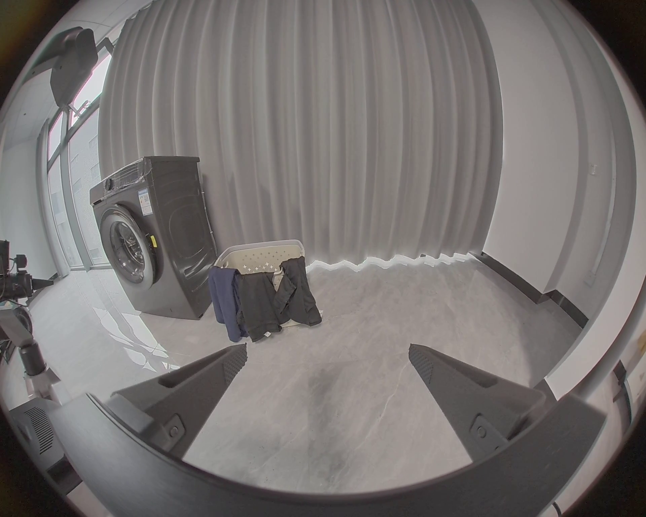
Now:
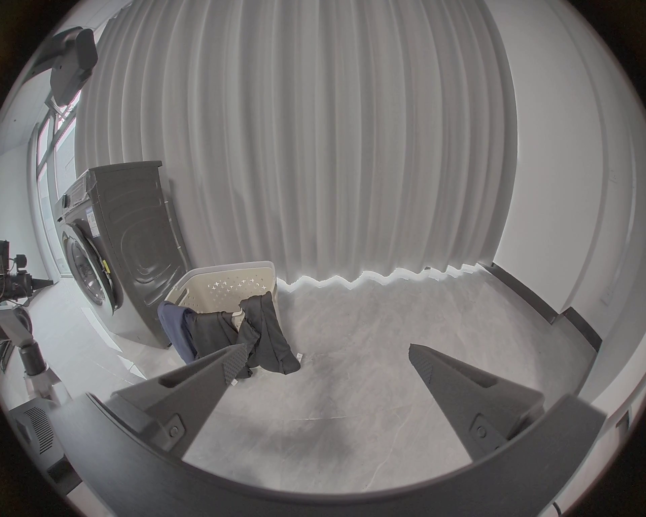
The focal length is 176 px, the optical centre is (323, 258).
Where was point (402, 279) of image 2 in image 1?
[400, 264]
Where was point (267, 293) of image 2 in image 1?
[301, 257]
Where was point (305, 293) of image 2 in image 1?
[319, 274]
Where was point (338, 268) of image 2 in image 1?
[346, 253]
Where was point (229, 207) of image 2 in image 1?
[255, 200]
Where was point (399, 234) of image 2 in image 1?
[397, 224]
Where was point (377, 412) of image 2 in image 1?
[383, 356]
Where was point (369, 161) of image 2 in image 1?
[372, 163]
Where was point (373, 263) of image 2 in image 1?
[376, 249]
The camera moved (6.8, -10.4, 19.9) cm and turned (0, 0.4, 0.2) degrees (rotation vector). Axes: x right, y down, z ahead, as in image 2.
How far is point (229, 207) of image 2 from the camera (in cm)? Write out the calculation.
Match in image 1: (255, 200)
Lens distortion: too large to triangulate
Depth by eye ≈ 92.3 cm
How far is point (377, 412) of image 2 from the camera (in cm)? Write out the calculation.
Match in image 1: (383, 356)
Lens distortion: too large to triangulate
Depth by eye ≈ 44.8 cm
